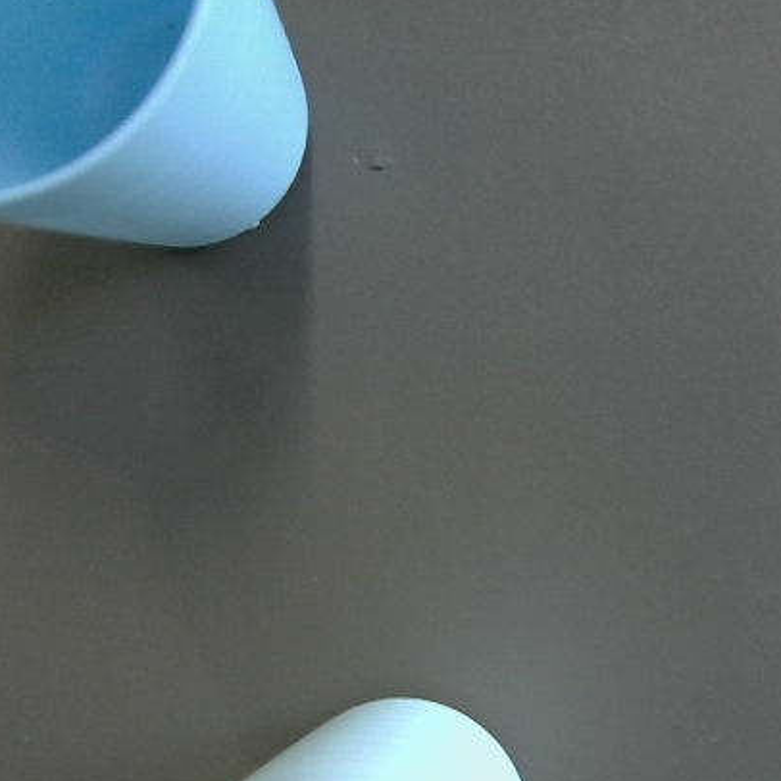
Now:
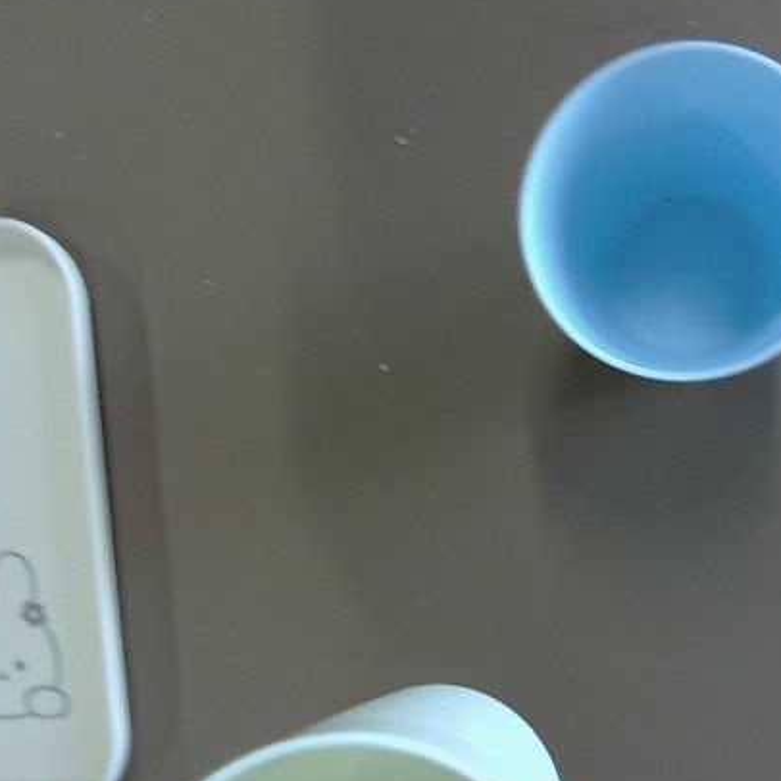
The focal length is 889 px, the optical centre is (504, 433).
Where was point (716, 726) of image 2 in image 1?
[132, 747]
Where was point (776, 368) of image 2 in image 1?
[227, 249]
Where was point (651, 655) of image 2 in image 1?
[47, 648]
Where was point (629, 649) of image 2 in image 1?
[19, 639]
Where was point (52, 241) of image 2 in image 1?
out of view
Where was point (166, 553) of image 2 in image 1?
out of view
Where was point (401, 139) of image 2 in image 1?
out of view
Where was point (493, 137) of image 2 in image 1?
out of view
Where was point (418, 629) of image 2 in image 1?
out of view
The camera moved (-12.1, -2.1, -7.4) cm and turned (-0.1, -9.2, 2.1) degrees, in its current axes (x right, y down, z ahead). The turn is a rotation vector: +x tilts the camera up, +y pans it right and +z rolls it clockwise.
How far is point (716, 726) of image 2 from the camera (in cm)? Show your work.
In image 1: (132, 747)
Lens distortion: small
Without the rotation = (132, 747) rotated by (0.1, 9.2, -2.1) degrees = (301, 740)
Disparity in x = 301 - 716 = -415 px
Pixels from centre = 301 - 504 = -203 px
Depth = (focal length × move right - pixels from centre × move ahead) / disparity = (889 × (-12.1) - (-203) × (-7.4)) / (-415) = (-10756.9 - 1502.2) / (-415) = -12259.1 / (-415) = 29.5 cm
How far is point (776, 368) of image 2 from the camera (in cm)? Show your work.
In image 1: (227, 249)
Lens distortion: small
Without the rotation = (227, 249) rotated by (0.1, 9.2, -2.1) degrees = (371, 261)
Disparity in x = 371 - 776 = -405 px
Pixels from centre = 371 - 504 = -133 px
Depth = (focal length × move right - pixels from centre × move ahead) / disparity = (889 × (-12.1) - (-133) × (-7.4)) / (-405) = (-10756.9 - 984.2) / (-405) = -11741.1 / (-405) = 29.0 cm
